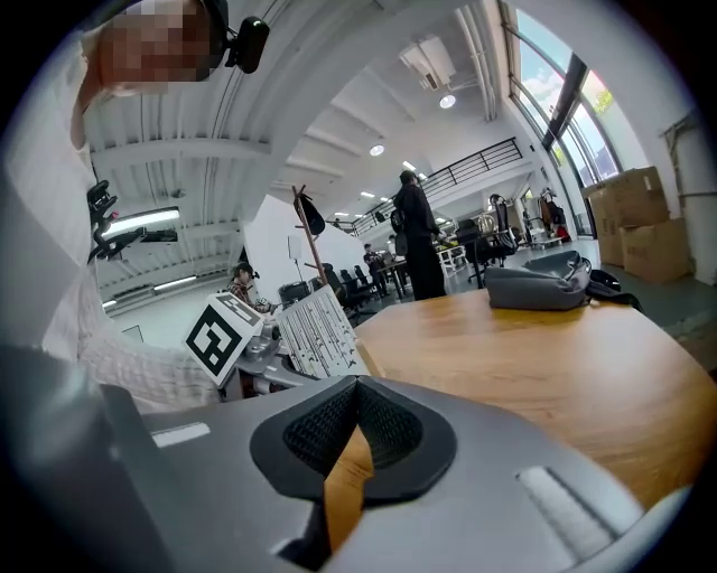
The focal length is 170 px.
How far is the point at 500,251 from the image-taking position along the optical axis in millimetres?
1880

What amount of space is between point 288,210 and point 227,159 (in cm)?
215.2

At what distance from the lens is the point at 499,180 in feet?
12.586

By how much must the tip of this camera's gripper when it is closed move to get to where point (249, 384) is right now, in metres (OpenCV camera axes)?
(-0.105, 0.044, 0.036)

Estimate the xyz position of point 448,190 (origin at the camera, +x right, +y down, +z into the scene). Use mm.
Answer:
(3104, -3454, 4977)

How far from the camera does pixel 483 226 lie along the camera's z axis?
139.7 centimetres

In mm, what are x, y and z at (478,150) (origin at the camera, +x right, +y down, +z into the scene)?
(4004, -4682, 3979)

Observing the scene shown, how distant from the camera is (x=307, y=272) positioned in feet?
12.146

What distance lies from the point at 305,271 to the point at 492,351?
369.9 cm

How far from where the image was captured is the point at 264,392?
142 mm

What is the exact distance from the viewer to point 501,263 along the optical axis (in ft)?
6.426

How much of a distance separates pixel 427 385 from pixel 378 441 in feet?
0.876

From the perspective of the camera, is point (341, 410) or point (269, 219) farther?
point (269, 219)

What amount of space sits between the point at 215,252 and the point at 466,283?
583.2cm

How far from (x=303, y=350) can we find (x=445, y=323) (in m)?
0.500

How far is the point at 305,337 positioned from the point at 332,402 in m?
0.137

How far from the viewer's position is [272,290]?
2942mm

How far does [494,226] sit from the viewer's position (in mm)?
1325

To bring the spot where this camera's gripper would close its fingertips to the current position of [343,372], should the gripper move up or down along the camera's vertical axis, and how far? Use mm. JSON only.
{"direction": "down", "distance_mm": 42}

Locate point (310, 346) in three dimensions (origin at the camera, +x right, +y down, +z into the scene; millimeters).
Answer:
(-59, 69, 197)

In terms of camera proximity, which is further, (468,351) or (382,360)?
(382,360)

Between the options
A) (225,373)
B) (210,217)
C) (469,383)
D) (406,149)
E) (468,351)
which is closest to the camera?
(225,373)

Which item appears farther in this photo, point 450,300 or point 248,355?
point 450,300

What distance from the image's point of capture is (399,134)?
13.886ft

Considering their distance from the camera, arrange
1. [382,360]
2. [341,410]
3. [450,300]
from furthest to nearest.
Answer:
1. [450,300]
2. [382,360]
3. [341,410]

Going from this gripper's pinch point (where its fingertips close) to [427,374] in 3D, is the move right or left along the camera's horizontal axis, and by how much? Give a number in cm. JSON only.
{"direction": "right", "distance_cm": 15.2}

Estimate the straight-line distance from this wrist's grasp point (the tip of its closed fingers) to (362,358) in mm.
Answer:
83
